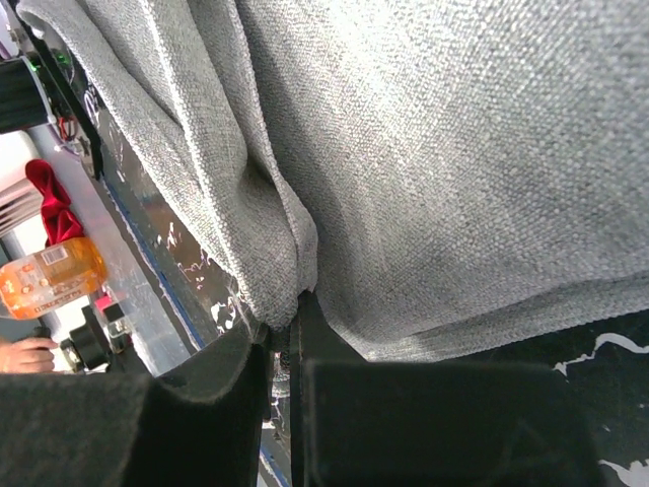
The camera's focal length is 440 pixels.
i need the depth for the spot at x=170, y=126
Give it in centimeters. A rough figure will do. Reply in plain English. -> 15 centimeters from the camera.
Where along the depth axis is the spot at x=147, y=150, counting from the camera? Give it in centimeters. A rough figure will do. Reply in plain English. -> 15 centimeters or so.
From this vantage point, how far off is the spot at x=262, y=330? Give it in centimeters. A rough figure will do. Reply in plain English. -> The depth is 11 centimeters.
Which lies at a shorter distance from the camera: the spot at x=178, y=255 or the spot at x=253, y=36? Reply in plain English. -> Looks like the spot at x=253, y=36.
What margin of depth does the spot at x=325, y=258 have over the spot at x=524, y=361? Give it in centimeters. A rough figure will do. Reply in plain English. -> Roughly 3 centimeters.
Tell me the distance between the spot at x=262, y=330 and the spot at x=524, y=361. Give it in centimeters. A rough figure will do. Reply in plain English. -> Somewhere around 7 centimeters.
